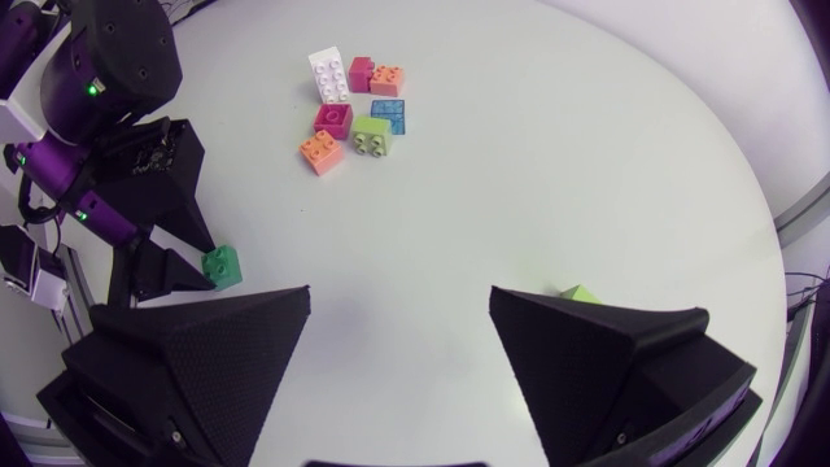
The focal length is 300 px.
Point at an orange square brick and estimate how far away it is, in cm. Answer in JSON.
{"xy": [320, 149], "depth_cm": 26.0}
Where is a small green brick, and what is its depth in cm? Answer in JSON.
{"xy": [221, 261], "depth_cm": 21.9}
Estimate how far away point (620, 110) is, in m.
0.301
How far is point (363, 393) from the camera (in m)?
0.191
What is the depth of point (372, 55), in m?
0.349
